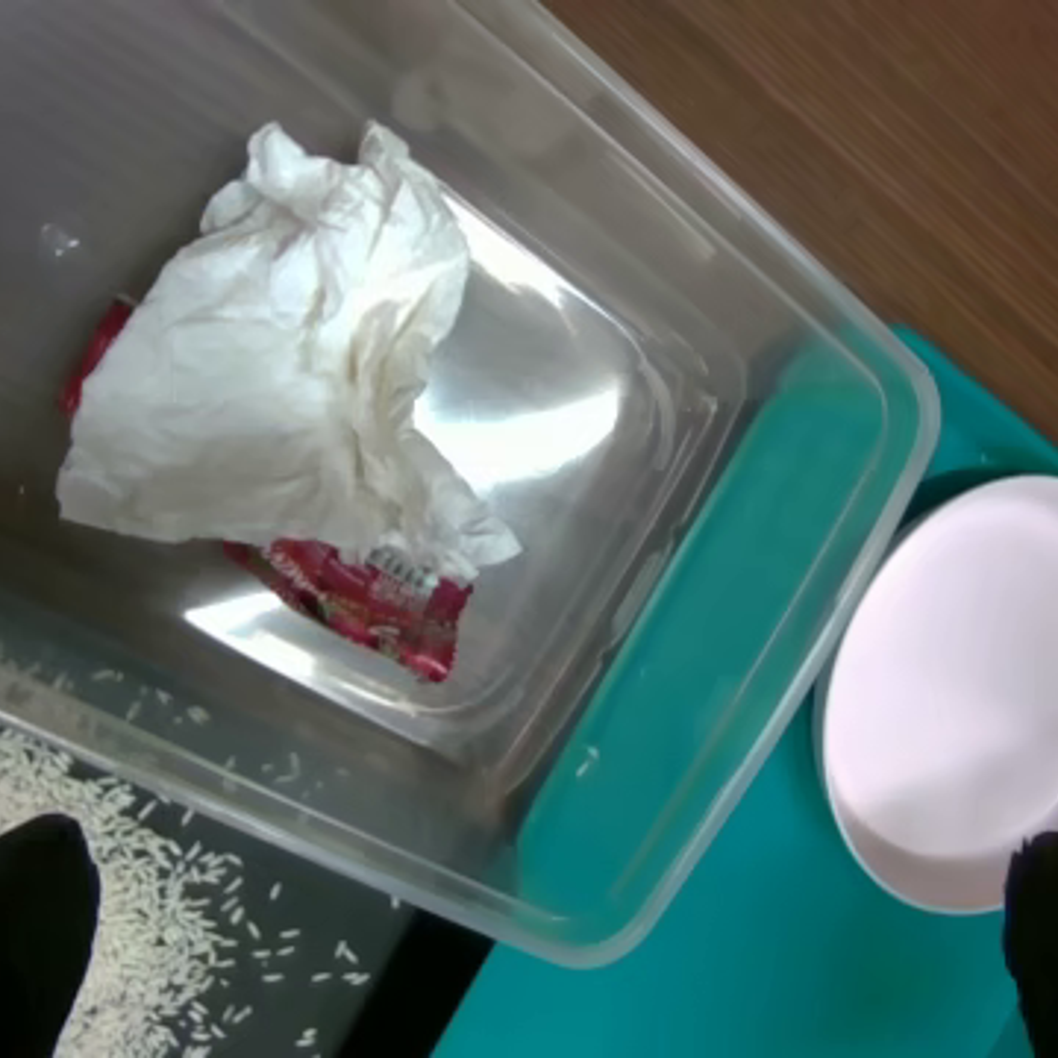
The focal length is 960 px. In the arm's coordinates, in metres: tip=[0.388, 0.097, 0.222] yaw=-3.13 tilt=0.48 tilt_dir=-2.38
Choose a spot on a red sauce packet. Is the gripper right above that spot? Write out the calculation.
Red sauce packet: pixel (380, 601)
Spot straight below the gripper: (320, 566)
Error right in the picture ≈ 0.018 m
Error up in the picture ≈ -0.011 m
Picture right, in the arm's axes = (cos(yaw), sin(yaw)) = (cos(-3.13), sin(-3.13)) = (-1.000, -0.012)
Picture up, in the arm's axes = (-sin(yaw), cos(yaw)) = (0.012, -1.000)
Move = error right × picture right + error up × picture up = 0.018 × (-1.000, -0.012) + (-0.011) × (0.012, -1.000) = (-0.018, 0.011) m
New position = tip + move = (0.388, 0.097) + (-0.018, 0.011) = (0.370, 0.108) m
Length of the move = √((-0.018)² + 0.011²) = 0.021 m
Lined up (within 0.02 m)? 0.021 ≥ 0.02, so no
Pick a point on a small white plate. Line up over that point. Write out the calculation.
Small white plate: pixel (994, 689)
Spot straight below the gripper: (320, 566)
Error right in the picture ≈ 0.291 m
Error up in the picture ≈ -0.076 m
Picture right, in the arm's axes = (cos(yaw), sin(yaw)) = (cos(-3.13), sin(-3.13)) = (-1.000, -0.012)
Picture up, in the arm's axes = (-sin(yaw), cos(yaw)) = (0.012, -1.000)
Move = error right × picture right + error up × picture up = 0.291 × (-1.000, -0.012) + (-0.076) × (0.012, -1.000) = (-0.292, 0.073) m
New position = tip + move = (0.388, 0.097) + (-0.292, 0.073) = (0.096, 0.170) m
Length of the move = √((-0.292)² + 0.073²) = 0.301 m
Lined up already (within 0.02 m)? 0.301 ≥ 0.02, so no
